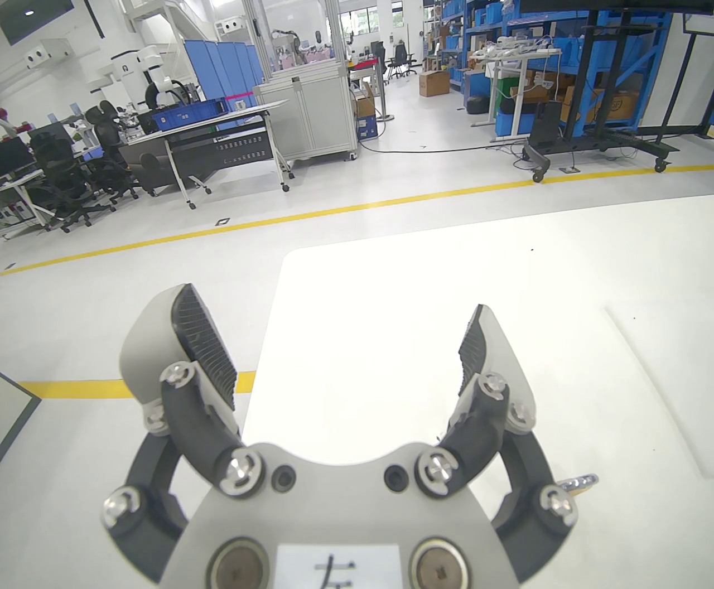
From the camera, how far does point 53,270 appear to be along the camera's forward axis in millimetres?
2382

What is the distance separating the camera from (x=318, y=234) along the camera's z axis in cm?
202.5

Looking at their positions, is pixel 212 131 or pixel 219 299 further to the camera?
pixel 212 131

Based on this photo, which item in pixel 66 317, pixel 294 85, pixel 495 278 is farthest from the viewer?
pixel 294 85

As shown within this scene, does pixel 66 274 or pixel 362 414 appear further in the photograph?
pixel 66 274

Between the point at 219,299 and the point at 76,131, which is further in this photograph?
the point at 76,131

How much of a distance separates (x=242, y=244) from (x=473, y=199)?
71.55 inches

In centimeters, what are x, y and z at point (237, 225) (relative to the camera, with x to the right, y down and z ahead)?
(-98.3, -62.7, 237.5)

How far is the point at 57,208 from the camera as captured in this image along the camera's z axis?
312.3 centimetres

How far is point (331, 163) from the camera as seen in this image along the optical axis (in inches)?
122.19

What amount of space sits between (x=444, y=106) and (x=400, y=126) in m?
1.152

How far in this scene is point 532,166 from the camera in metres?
2.237

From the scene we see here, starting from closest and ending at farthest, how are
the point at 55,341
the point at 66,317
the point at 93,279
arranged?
1. the point at 55,341
2. the point at 66,317
3. the point at 93,279

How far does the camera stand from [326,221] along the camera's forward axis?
2137mm

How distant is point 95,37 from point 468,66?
7.210 metres

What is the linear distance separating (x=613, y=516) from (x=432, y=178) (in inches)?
101.28

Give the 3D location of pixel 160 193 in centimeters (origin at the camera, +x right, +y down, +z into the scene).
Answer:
(-252.6, -137.5, 350.2)

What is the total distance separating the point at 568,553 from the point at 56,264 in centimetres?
387.9

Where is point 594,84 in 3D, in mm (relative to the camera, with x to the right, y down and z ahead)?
(2096, -1786, 2024)

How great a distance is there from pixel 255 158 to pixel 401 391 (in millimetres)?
3065

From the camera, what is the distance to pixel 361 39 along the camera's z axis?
5.624 metres

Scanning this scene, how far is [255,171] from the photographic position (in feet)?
11.055

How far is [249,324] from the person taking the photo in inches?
57.79
